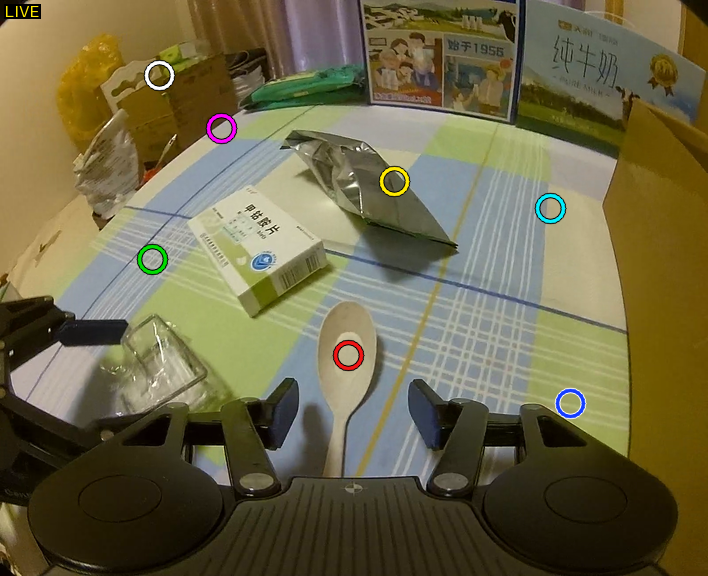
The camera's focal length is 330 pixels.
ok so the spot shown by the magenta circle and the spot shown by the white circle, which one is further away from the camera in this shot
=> the spot shown by the white circle
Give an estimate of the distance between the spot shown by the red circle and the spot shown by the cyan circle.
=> approx. 0.241 metres
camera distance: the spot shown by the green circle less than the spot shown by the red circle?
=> no
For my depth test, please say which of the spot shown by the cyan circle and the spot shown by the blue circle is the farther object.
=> the spot shown by the cyan circle
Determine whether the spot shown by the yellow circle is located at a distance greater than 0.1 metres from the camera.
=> yes
